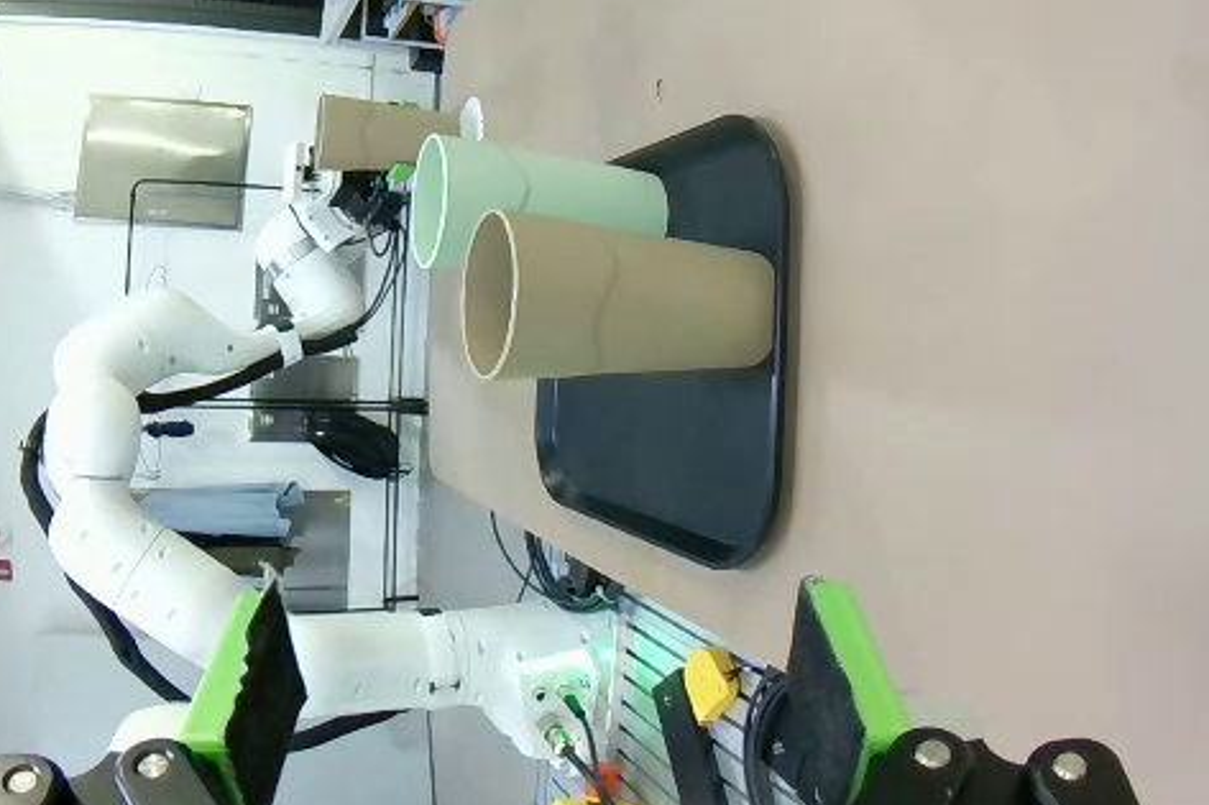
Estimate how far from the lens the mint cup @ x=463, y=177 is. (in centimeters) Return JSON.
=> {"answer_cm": 54.4}
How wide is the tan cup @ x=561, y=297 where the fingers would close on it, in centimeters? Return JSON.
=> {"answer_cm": 6.9}
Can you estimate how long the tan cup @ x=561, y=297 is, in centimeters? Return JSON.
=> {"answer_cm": 16.8}
